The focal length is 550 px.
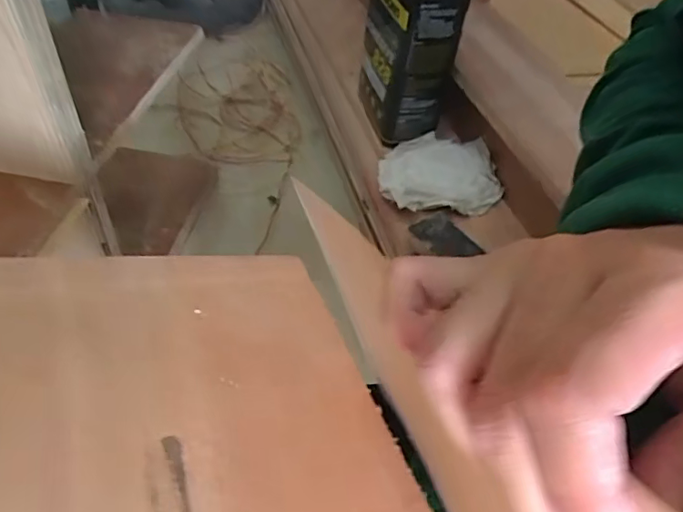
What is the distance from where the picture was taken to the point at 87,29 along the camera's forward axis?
0.771 meters

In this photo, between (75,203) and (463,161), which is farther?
(463,161)

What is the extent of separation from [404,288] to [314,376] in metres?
0.220

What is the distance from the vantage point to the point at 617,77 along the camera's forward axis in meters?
0.308

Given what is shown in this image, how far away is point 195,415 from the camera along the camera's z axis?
0.315 metres

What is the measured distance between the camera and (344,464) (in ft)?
1.049

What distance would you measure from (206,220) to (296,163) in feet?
0.691

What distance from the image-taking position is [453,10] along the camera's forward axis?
708mm

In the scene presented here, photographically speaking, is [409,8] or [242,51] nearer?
[409,8]

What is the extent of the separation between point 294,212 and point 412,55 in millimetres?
366

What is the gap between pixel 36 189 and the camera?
1.855 ft

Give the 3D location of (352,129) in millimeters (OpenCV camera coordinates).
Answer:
(19, -210, 919)

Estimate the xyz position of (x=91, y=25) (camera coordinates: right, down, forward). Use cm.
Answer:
(-35.6, -32.9, 78.7)

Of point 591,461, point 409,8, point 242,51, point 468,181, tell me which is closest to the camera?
point 591,461

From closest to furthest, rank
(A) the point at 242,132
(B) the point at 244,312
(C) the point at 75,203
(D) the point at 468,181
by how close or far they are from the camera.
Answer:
1. (B) the point at 244,312
2. (C) the point at 75,203
3. (D) the point at 468,181
4. (A) the point at 242,132

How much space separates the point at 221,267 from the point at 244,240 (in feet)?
1.857

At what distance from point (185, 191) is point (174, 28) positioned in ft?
0.911

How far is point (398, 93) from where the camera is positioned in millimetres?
802

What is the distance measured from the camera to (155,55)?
0.755 m

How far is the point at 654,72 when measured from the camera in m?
0.283

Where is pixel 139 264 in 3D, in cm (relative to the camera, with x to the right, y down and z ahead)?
(-14.1, 0.6, 38.7)

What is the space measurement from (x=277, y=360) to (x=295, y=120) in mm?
874

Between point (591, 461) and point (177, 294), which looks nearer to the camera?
point (591, 461)
